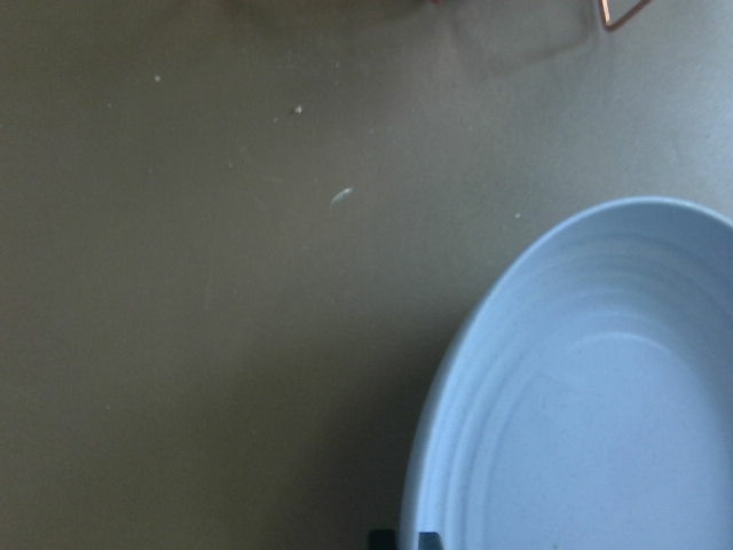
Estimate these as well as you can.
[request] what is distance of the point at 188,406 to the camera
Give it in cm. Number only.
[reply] 16.8
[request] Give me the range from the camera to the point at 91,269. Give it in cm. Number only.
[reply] 16.6
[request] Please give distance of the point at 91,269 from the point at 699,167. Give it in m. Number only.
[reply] 0.267
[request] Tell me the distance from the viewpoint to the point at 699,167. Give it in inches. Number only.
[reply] 10.1
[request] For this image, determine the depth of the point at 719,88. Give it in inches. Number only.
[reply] 10.6
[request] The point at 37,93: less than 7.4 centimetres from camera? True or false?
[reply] false
